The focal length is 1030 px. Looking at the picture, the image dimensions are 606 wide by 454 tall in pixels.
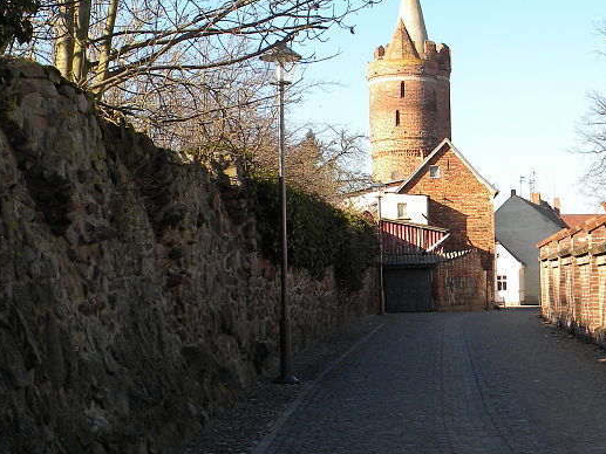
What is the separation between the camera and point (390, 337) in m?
28.7

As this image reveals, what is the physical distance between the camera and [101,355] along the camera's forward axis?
28.5ft

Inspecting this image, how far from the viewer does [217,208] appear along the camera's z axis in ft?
50.4

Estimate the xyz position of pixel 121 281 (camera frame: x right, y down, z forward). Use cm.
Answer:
(-170, 51, 991)

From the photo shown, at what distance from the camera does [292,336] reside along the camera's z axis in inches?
846

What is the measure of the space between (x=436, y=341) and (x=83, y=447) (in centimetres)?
1961

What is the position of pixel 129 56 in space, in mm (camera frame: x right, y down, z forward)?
(-2022, -2004, 12302)

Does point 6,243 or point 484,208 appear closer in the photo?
point 6,243

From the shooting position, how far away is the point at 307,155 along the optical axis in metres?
34.3

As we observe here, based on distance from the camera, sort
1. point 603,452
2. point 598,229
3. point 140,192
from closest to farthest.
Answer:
1. point 603,452
2. point 140,192
3. point 598,229

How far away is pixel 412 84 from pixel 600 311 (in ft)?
170

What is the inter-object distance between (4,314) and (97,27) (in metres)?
7.39

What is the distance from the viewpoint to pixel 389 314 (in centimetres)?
5213

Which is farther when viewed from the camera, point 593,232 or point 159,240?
point 593,232

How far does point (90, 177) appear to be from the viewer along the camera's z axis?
9160mm

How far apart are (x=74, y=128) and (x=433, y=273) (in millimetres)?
48957

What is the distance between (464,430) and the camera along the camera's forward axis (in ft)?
35.5

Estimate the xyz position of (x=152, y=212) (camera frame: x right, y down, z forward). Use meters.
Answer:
(-1.66, -0.16, 11.65)

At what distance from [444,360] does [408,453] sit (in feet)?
34.6

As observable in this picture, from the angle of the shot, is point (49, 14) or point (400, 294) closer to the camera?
point (49, 14)

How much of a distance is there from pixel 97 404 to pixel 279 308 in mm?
12267

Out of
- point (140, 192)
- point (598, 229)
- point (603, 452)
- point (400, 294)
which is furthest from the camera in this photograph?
point (400, 294)

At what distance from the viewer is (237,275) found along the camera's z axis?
1622cm
